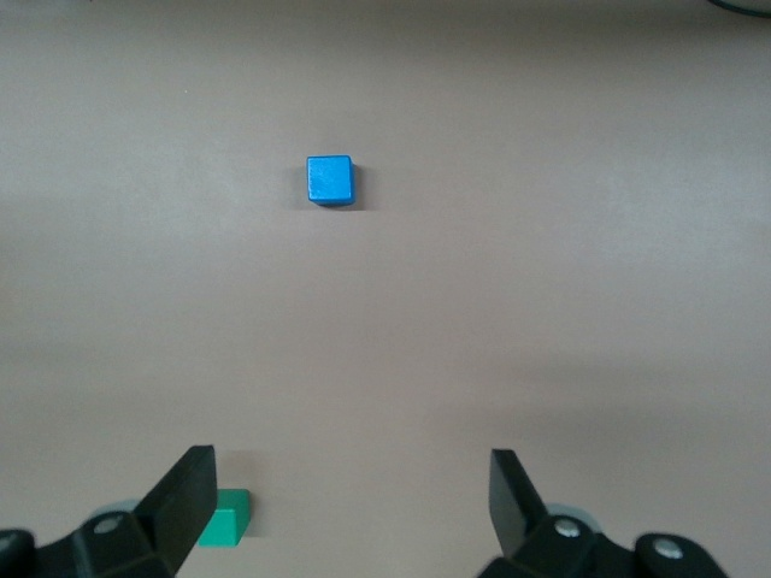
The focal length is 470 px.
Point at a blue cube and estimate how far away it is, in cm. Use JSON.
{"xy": [328, 180], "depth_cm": 51.7}
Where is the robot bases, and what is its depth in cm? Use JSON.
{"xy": [163, 512], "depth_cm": 11.4}
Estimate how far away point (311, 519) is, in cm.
60.7
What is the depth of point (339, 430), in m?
0.596
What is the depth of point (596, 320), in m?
0.576
